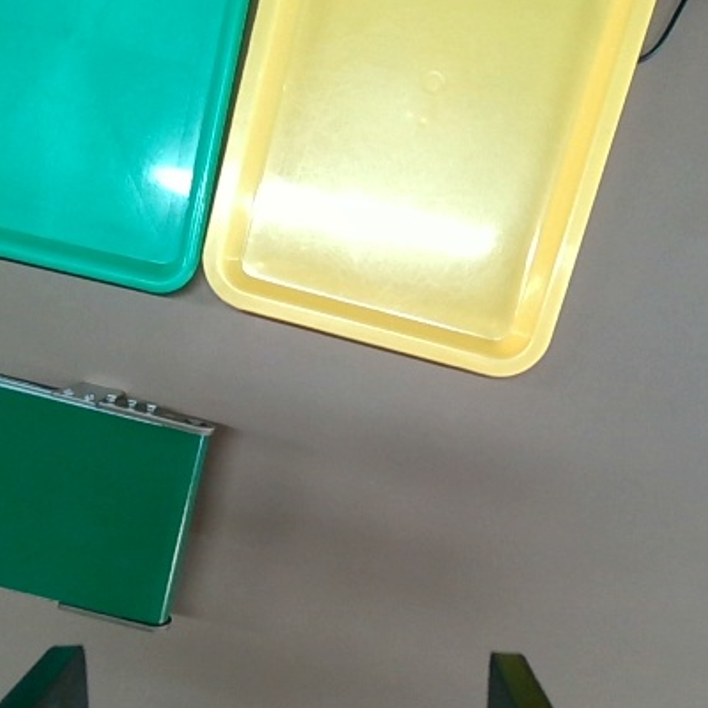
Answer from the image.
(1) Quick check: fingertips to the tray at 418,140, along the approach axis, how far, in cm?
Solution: Approximately 37.5cm.
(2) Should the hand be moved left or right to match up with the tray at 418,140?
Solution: Right.
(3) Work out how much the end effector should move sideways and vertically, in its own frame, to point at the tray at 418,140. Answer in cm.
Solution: Right: 7.4cm / up: 22.6cm.
